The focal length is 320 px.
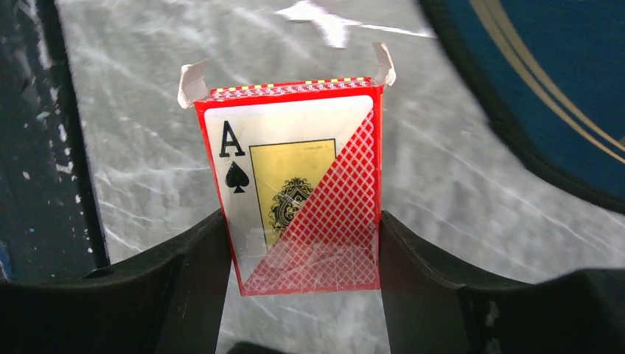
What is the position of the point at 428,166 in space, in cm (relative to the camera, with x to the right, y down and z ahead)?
(6.1, -0.5, 17.6)

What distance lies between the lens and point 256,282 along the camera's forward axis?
139 millimetres

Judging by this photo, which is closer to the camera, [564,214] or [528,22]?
[528,22]

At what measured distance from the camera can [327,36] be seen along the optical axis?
148 millimetres

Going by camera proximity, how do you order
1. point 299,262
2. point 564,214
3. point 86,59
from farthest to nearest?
point 564,214, point 86,59, point 299,262

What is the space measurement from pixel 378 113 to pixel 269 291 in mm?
90

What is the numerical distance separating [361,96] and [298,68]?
58mm

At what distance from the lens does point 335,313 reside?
23.3 centimetres

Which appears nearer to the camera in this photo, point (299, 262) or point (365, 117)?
point (365, 117)

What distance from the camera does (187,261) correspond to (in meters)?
0.09

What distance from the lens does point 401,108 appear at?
6.38 inches

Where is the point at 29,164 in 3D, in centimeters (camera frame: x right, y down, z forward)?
(-16.8, -0.6, 18.4)

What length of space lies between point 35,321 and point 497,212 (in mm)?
205

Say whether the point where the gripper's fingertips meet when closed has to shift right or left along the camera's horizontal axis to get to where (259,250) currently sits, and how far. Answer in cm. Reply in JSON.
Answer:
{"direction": "left", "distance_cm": 1.9}

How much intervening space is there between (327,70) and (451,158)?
0.08 m

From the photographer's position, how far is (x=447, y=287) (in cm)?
6.4

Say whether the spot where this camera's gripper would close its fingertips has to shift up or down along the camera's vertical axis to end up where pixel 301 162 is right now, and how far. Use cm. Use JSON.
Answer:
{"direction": "up", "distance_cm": 2.3}

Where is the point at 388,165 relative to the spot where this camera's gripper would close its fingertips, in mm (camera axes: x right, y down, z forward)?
(44, -24, 28)

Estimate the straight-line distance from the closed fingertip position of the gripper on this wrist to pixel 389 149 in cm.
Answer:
6.0

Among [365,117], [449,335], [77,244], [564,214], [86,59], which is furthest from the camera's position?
[77,244]

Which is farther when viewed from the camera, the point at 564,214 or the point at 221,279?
the point at 564,214

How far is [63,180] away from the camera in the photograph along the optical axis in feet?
0.62

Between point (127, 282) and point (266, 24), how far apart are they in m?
0.12

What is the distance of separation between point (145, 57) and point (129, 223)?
105mm

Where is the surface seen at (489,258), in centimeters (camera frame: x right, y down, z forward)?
(11.0, 5.3, 20.4)

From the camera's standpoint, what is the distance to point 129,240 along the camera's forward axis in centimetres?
20.9

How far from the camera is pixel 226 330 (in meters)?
0.25
